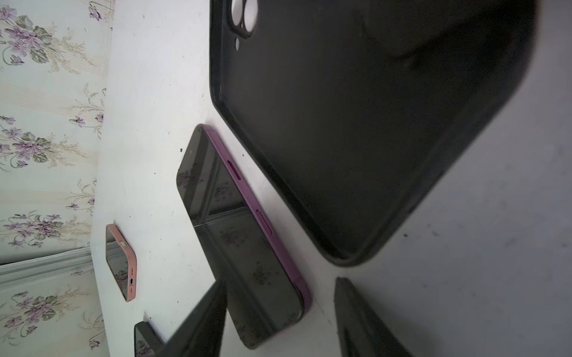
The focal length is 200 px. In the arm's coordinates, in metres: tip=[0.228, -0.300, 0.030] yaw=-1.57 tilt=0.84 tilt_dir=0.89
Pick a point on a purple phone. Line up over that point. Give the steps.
Purple phone: pixel (249, 259)
Where the gripper would land: (307, 274)
Offset right in the image ~ -0.042 m
Offset up in the image ~ -0.001 m
Image right, in the arm's axes = (cos(yaw), sin(yaw)) = (cos(-1.57), sin(-1.57)) = (0.001, -1.000)
Image up, in the arm's axes = (-sin(yaw), cos(yaw)) = (1.000, 0.001)
Move = offset right * image right + offset up * image up = -0.042 * (0.001, -1.000) + (-0.001) * (1.000, 0.001) = (-0.001, 0.042) m
Goal = tip + move = (0.228, -0.300) + (-0.001, 0.042) = (0.227, -0.258) m
Length of the move = sqrt((-0.001)**2 + 0.042**2) = 0.042 m
Lined up before the move (within 0.02 m)? 0.042 >= 0.02, so no
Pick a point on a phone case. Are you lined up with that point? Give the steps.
Phone case: pixel (295, 277)
Where the gripper would land: (307, 274)
Offset right in the image ~ -0.006 m
Offset up in the image ~ -0.003 m
Image right, in the arm's axes = (cos(yaw), sin(yaw)) = (cos(-1.57), sin(-1.57)) = (0.001, -1.000)
Image up, in the arm's axes = (-sin(yaw), cos(yaw)) = (1.000, 0.001)
Move = offset right * image right + offset up * image up = -0.006 * (0.001, -1.000) + (-0.003) * (1.000, 0.001) = (-0.003, 0.006) m
Goal = tip + move = (0.228, -0.300) + (-0.003, 0.006) = (0.225, -0.294) m
Length of the move = sqrt((-0.003)**2 + 0.006**2) = 0.007 m
Lined up (within 0.02 m)? 0.007 < 0.02, so yes
